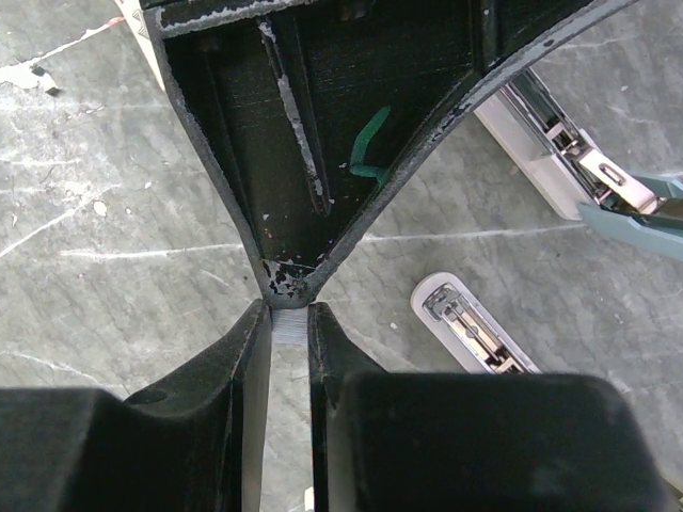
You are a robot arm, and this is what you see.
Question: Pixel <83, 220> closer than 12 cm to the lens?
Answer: no

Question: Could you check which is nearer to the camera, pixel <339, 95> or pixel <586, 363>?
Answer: pixel <339, 95>

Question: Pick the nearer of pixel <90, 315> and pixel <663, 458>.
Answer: pixel <90, 315>

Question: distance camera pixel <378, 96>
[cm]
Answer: 9.5

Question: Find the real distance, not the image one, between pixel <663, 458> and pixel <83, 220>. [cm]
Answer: 35.7

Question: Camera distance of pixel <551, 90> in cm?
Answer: 26.0

